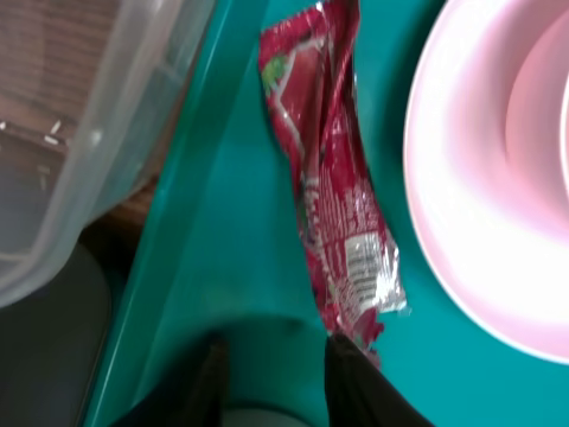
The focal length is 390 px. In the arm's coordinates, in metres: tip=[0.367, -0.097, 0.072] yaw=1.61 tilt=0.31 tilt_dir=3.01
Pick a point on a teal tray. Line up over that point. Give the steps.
Teal tray: pixel (218, 280)
Going straight down, the gripper lands at: (267, 264)
Error right in the image ≈ -0.021 m
Error up in the image ≈ -0.007 m
Image right, in the arm's axes = (cos(yaw), sin(yaw)) = (cos(1.61), sin(1.61)) = (-0.039, 0.999)
Image up, in the arm's axes = (-sin(yaw), cos(yaw)) = (-0.999, -0.039)
Move = error right * image right + error up * image up = -0.021 * (-0.039, 0.999) + (-0.007) * (-0.999, -0.039) = (0.008, -0.021) m
New position = tip + move = (0.367, -0.097) + (0.008, -0.021) = (0.375, -0.118) m
Length of the move = sqrt(0.008^2 + (-0.021)^2) = 0.022 m
Lined up before moving (within 0.02 m)? 0.022 >= 0.02, so no
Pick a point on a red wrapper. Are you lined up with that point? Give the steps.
Red wrapper: pixel (307, 43)
Going straight down, the gripper lands at: (267, 264)
Error right in the image ≈ 0.015 m
Error up in the image ≈ 0.091 m
Image right, in the arm's axes = (cos(yaw), sin(yaw)) = (cos(1.61), sin(1.61)) = (-0.039, 0.999)
Image up, in the arm's axes = (-sin(yaw), cos(yaw)) = (-0.999, -0.039)
Move = error right * image right + error up * image up = 0.015 * (-0.039, 0.999) + 0.091 * (-0.999, -0.039) = (-0.091, 0.011) m
New position = tip + move = (0.367, -0.097) + (-0.091, 0.011) = (0.276, -0.086) m
Length of the move = sqrt((-0.091)^2 + 0.011^2) = 0.092 m
Lined up (within 0.02 m)? 0.092 >= 0.02, so no
